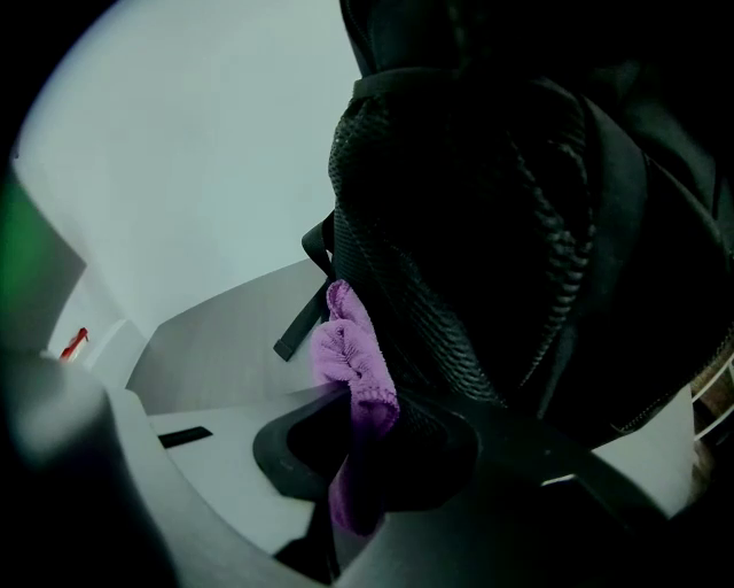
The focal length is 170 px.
Could you estimate how far pixel [244, 272] is from the camera? Its depth is about 38.9 centimetres.
Does the camera see pixel [329, 248] at a greater distance than pixel [360, 317]? Reply YES or NO. YES
How far do you reckon pixel [291, 387] is from pixel [329, 248]? Around 14.5 centimetres, point to point.
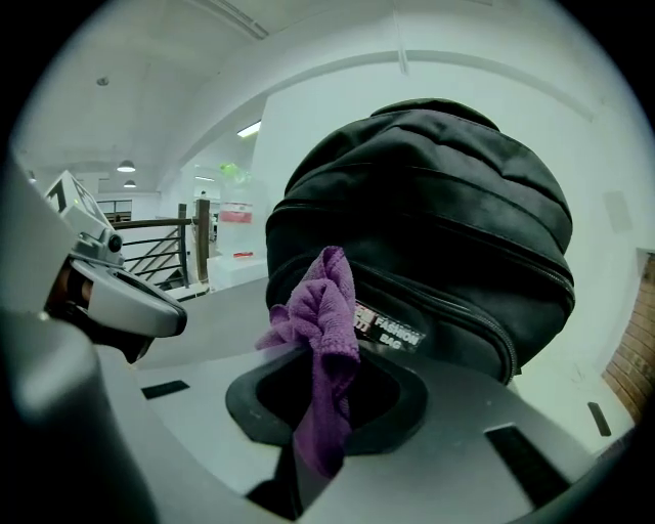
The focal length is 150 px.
Could you estimate how far pixel [221, 334] is from the camera? Its depth is about 38.9 centimetres.
Does the camera see pixel [333, 398] at a greater distance than pixel [313, 159]? Reply YES or NO. NO
How far do you reckon pixel [313, 159] is from pixel [333, 398]? Around 20.2 centimetres, point to point.
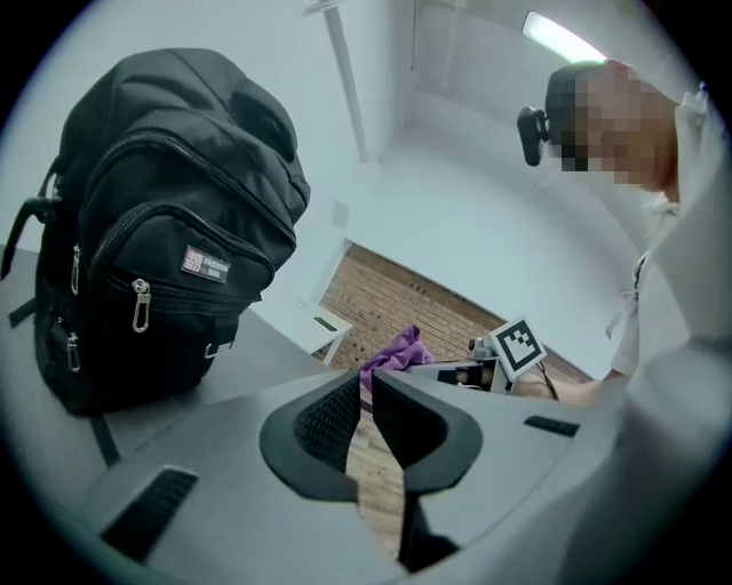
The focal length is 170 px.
Could you estimate how far pixel [387, 378] is from the camera? Its depth is about 9.3 centimetres.
Does the camera see pixel [456, 158] at a greater distance than pixel [337, 418]? Reply YES or NO. YES
How far do you reckon pixel [463, 150] is from pixel [337, 418]? Around 245.6 centimetres, point to point.
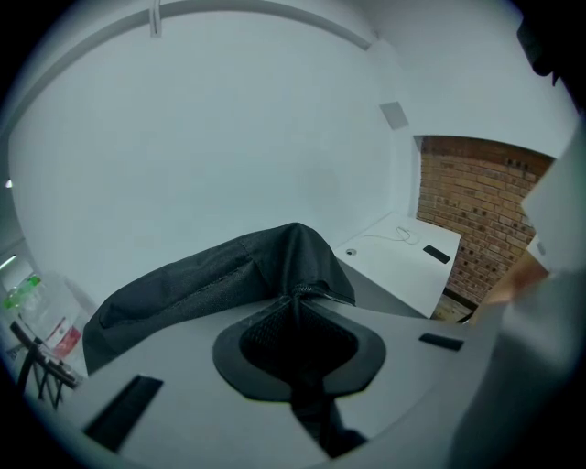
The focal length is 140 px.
Could you estimate how far pixel [224, 223] is from the camera? Its depth is about 48.9 centimetres.
How far do you reckon pixel [366, 150] is from pixel [356, 181]? Around 21.7 centimetres, point to point.
